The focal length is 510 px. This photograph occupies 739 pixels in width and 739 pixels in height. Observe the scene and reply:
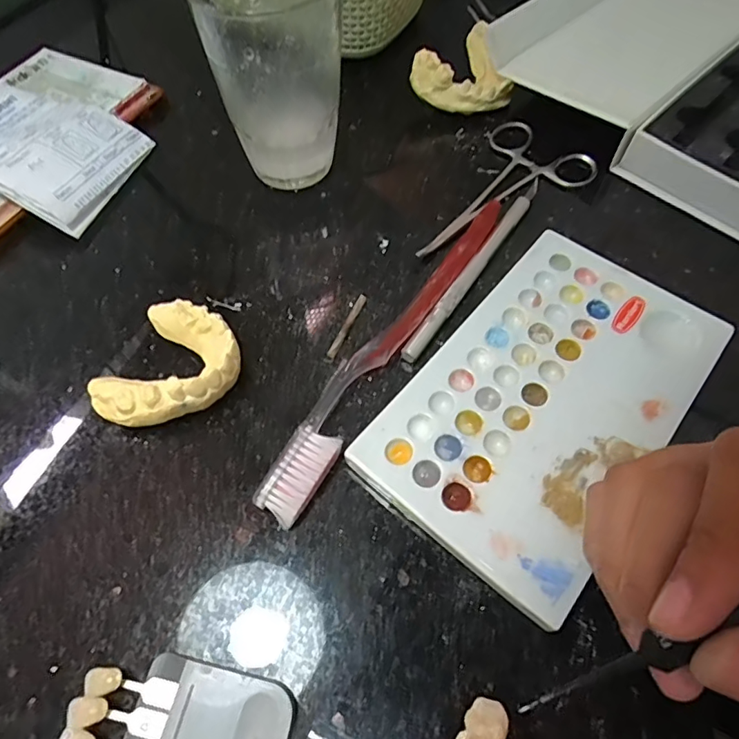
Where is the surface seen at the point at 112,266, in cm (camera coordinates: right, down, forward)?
(-13.0, -5.2, 26.0)

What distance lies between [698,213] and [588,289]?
9.2 cm

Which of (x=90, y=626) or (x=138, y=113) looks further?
(x=138, y=113)

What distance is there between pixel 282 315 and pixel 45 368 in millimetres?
108

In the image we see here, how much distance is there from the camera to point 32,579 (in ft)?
0.609

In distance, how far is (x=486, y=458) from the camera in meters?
0.196

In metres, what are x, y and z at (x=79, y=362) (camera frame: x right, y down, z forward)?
(-0.131, -0.003, 0.232)

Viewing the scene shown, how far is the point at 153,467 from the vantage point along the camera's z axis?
206mm

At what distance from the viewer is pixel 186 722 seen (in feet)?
0.521

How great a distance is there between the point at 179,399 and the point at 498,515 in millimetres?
129

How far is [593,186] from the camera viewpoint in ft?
0.935

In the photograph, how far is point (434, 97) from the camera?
303mm

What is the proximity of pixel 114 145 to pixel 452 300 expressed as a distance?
0.211m

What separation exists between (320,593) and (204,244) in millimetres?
180

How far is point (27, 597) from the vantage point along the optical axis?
18.3cm

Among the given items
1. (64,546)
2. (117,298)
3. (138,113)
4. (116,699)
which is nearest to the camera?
(116,699)

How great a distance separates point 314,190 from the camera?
28.5cm

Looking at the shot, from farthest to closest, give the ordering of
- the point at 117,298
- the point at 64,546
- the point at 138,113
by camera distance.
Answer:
the point at 138,113 > the point at 117,298 > the point at 64,546

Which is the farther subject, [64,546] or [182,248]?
[182,248]

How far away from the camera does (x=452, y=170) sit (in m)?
0.296

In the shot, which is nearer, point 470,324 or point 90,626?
point 90,626

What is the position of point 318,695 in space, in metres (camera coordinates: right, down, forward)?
(-0.017, 0.106, 0.167)

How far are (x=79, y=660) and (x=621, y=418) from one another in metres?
0.215
